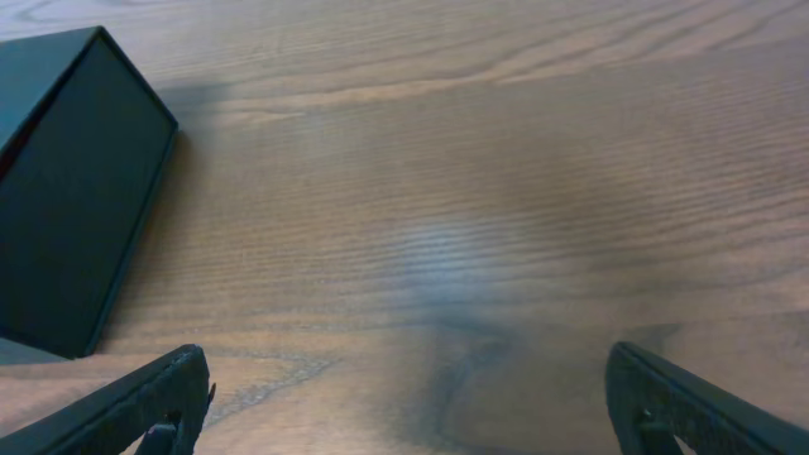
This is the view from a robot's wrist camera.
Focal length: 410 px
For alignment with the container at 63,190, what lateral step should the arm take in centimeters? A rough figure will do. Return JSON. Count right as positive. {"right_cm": -18}
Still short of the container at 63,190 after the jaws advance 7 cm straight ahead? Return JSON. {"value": true}
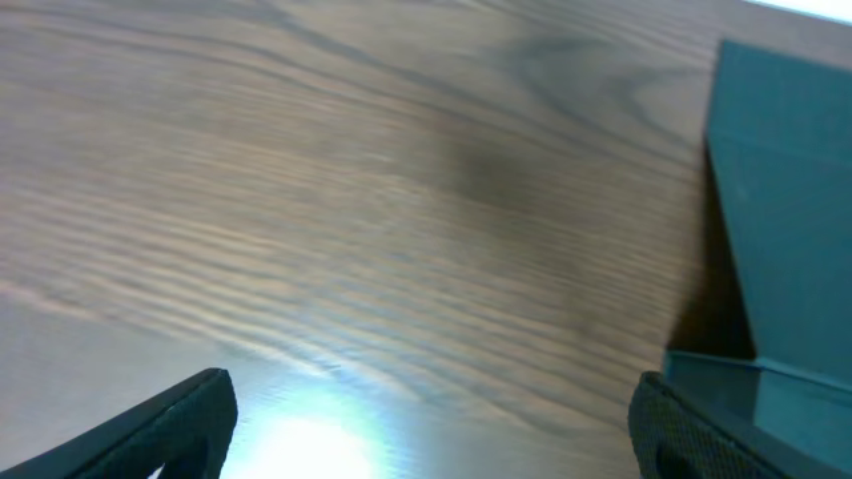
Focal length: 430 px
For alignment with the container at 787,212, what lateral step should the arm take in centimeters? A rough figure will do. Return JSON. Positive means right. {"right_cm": 23}
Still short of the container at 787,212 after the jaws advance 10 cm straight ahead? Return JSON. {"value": true}
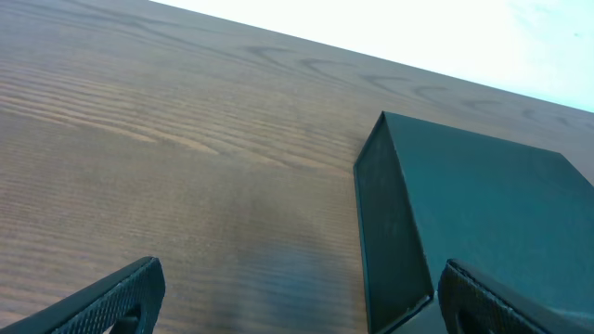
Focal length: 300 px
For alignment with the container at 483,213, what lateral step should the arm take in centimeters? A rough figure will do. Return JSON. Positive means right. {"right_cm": 13}
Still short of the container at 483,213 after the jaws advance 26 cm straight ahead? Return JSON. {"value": false}
